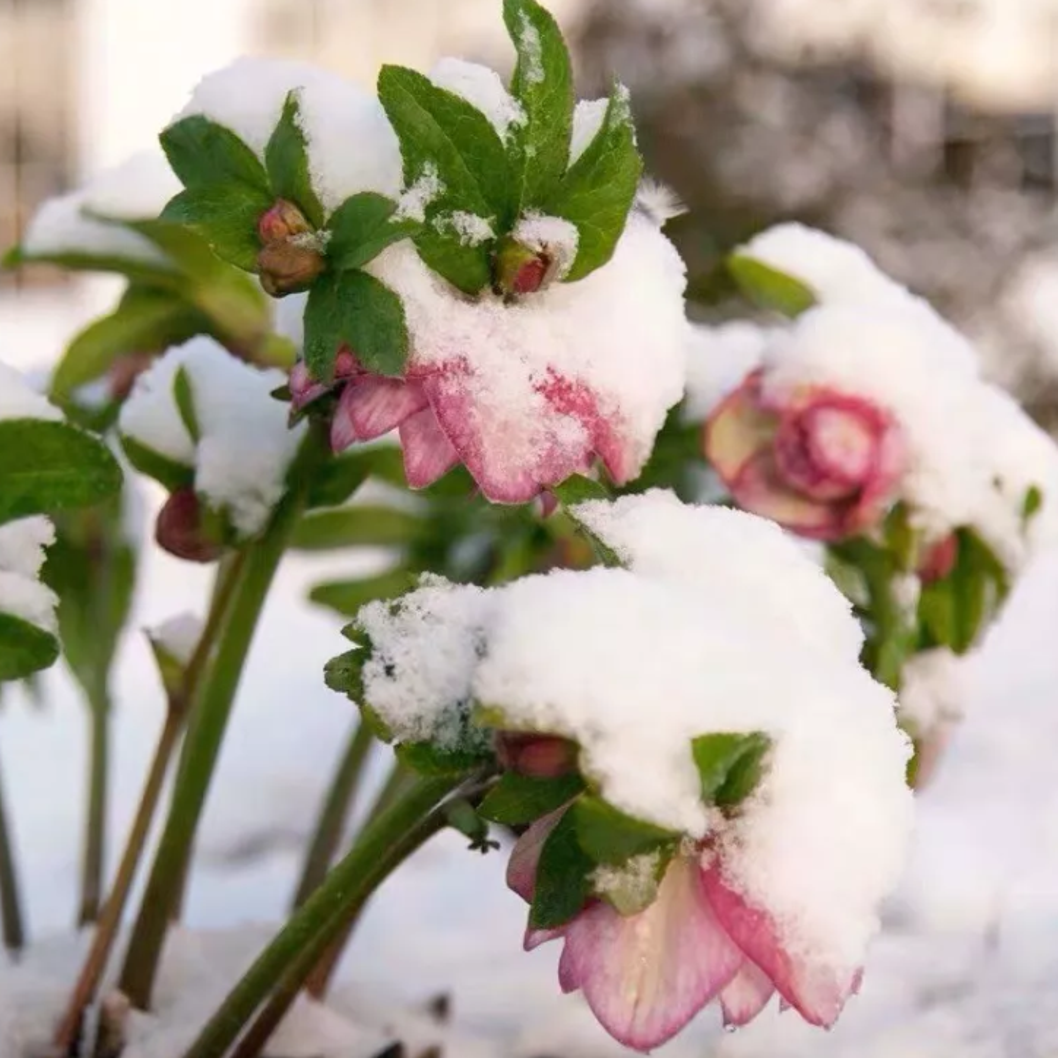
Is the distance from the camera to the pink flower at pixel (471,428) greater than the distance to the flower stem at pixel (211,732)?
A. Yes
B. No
B
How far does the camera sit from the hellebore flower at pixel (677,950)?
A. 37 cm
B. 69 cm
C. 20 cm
A
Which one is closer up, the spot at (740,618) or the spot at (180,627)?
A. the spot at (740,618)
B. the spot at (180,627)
A
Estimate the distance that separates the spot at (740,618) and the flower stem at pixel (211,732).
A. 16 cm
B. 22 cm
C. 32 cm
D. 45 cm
A
